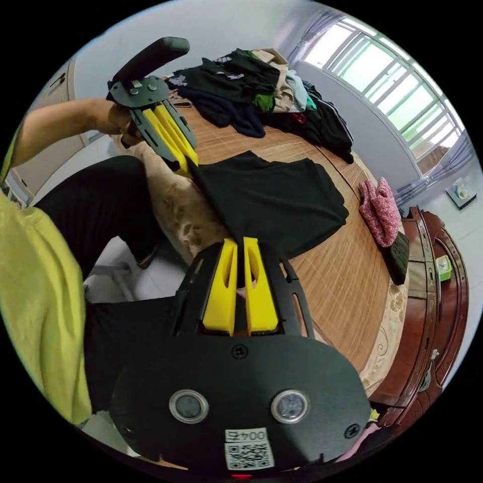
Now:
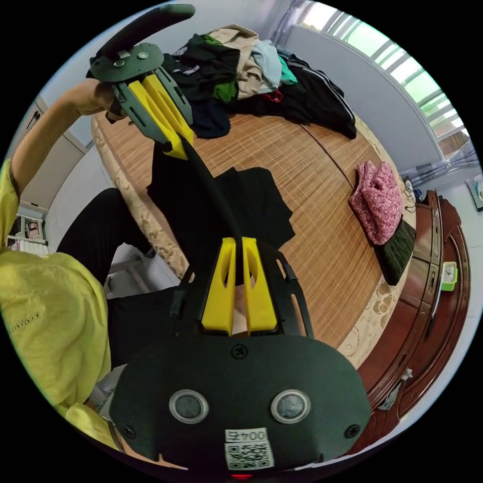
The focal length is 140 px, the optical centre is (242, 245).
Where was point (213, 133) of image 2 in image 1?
[252, 132]
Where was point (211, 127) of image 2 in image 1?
[250, 127]
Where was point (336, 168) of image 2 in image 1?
[346, 183]
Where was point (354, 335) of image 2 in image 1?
[382, 334]
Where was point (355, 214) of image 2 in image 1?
[365, 222]
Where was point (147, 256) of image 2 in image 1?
[140, 266]
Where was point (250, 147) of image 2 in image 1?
[284, 152]
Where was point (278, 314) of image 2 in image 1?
on the gripper
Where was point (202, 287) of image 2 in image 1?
on the gripper
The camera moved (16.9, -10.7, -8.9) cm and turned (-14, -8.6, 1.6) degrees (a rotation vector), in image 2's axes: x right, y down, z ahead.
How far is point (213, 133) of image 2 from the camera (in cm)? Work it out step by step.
Same point in image 1: (252, 132)
Lens distortion: too large to triangulate
Depth by eye ≈ 37.1 cm
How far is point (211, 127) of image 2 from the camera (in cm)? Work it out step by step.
Same point in image 1: (250, 127)
Lens distortion: too large to triangulate
Depth by eye ≈ 36.3 cm
